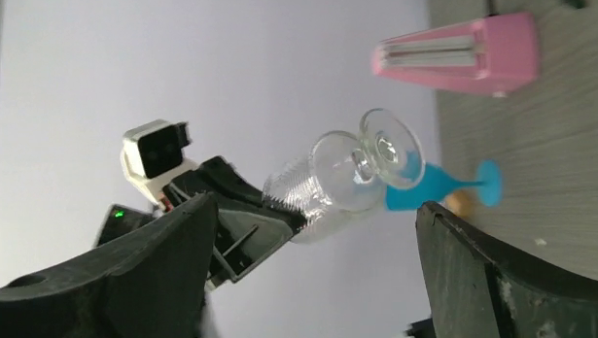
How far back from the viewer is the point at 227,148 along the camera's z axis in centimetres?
92.3

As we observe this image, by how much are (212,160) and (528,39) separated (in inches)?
16.71

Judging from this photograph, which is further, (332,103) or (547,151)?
(332,103)

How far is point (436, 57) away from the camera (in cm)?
53.3

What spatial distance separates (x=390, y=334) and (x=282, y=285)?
0.843ft

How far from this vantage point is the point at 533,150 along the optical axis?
0.536 m

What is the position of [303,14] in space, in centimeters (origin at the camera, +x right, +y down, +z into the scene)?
(1.2, -35.9, 96.2)

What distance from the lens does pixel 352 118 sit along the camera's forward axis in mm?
946

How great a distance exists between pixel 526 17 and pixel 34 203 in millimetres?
948

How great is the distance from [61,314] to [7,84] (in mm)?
1040

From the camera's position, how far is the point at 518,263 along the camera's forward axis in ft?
0.275

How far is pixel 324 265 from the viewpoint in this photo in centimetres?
90.9

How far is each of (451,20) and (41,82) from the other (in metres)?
0.852

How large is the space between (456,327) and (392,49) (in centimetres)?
48.5

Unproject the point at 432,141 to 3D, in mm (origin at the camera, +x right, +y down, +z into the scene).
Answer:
(308, -64, 951)

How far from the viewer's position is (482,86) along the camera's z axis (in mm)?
565

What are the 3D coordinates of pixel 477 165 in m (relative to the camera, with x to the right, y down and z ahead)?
(0.305, -0.006, 0.698)

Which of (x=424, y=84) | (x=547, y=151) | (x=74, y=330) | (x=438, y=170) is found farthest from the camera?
(x=438, y=170)

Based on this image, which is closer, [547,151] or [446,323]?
[446,323]

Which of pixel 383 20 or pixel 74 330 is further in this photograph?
pixel 383 20

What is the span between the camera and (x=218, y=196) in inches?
13.84

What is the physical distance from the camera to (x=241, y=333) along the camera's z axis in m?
0.885

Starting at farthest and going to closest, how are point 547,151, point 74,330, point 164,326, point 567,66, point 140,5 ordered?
1. point 140,5
2. point 547,151
3. point 567,66
4. point 164,326
5. point 74,330
